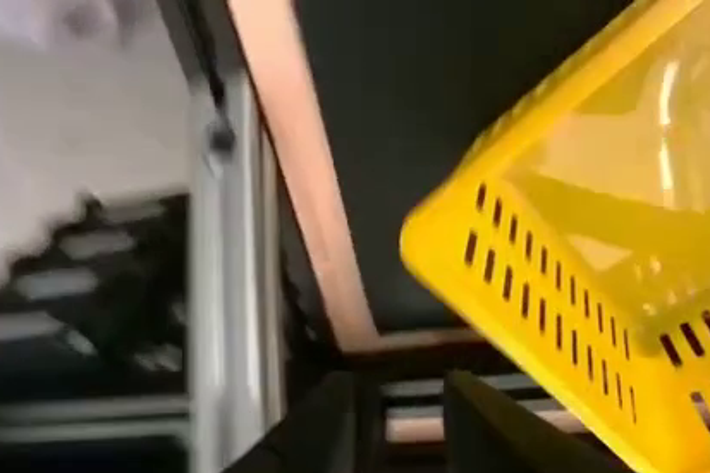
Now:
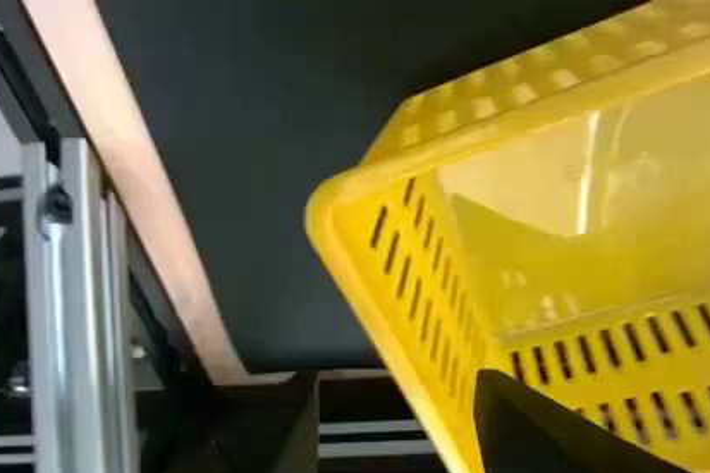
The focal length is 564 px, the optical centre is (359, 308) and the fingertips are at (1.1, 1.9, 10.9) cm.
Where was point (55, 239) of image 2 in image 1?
[218, 178]
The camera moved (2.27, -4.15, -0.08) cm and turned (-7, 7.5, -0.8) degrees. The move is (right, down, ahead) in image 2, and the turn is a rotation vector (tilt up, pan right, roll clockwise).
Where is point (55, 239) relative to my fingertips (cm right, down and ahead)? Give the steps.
Same point in image 1: (218, 178)
Lens distortion: small
Corrected for the turn = (218, 178) rotated by (7, -7.5, 0.8) degrees = (132, 93)
Shift in y = 93 − 239 = -146 px
Pixels from centre = 93 − 308 = -215 px
Depth = (focal length × move down − pixels from centre × move ahead) ÷ shift = (564 × (-4.15) − (-215) × (-0.08)) ÷ (-146) = (-2340.6 − 17.2) ÷ (-146) = -2357.8 ÷ (-146) = 16.1 cm
Right of the camera = (x − centre x) × depth ÷ focal length = (55 − 359) × 16.1 ÷ 564 = -8.7 cm
Down from the camera = (y − centre y) × depth ÷ focal length = (239 − 308) × 16.1 ÷ 564 = -2.0 cm
Offset = (right, down, depth) − fingertips = (-8.7, -2.0, 16.1) − (1.1, 1.9, 10.9) = (-9.8, -3.9, 5.2) cm
Would the fingertips close on that exact spot? no
